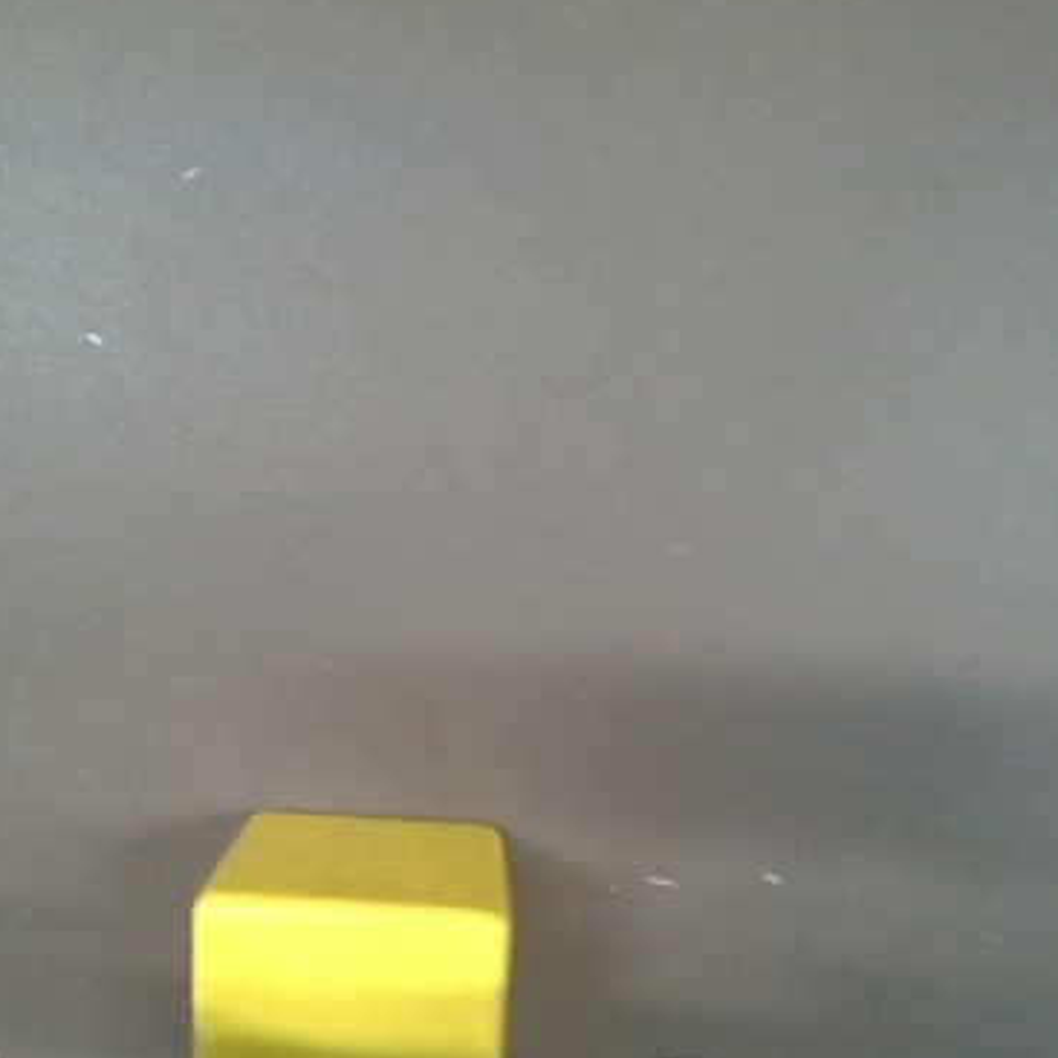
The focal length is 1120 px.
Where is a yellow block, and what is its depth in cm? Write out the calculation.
Location: (354, 935)
Edge pixels: (195, 994), (504, 1012)
Size in the image = sqrt((504 - 195)^2 + (1012 - 994)^2) = 310 px
Real size: about 4.9 cm
Distance = focal length * real size / size in the image = 1120 * 4.9 / 310 = 17.7 cm
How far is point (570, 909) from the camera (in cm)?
22.2
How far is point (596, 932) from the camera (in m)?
0.22
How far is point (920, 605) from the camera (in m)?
0.21
